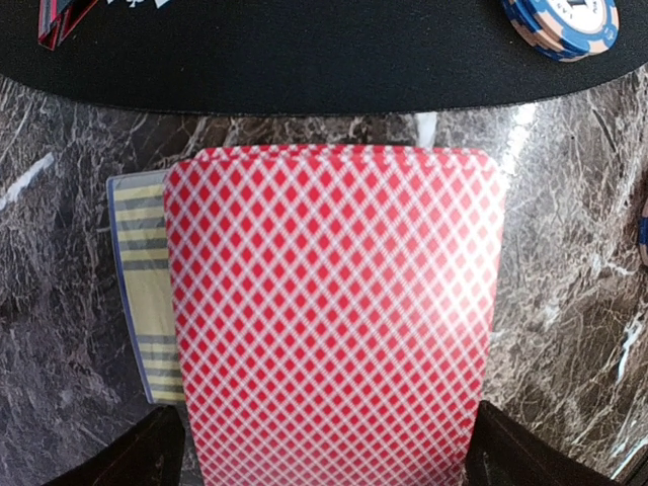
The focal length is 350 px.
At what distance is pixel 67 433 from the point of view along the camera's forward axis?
0.118 meters

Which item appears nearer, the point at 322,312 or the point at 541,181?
the point at 322,312

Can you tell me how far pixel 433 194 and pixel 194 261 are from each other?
45 millimetres

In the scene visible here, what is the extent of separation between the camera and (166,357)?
84 mm

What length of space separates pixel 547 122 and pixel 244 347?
107mm

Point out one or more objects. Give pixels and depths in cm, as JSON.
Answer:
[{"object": "yellow-and-blue striped card box", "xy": [142, 294], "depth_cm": 8.1}]

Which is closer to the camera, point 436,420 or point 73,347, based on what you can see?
point 436,420

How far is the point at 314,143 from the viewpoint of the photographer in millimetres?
92

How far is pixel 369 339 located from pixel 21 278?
0.134m

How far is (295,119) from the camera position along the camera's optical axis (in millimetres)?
91

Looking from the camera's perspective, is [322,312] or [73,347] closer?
[322,312]

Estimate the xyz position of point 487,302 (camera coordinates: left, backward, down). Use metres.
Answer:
(-0.033, -0.061, 0.011)

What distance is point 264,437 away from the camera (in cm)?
6.9

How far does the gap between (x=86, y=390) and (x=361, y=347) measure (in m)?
0.119

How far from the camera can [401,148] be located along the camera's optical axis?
0.061m

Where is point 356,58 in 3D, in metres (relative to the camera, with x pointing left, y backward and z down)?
(-0.011, -0.085, -0.051)

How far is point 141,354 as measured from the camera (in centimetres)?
8.4

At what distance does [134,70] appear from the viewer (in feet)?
0.287
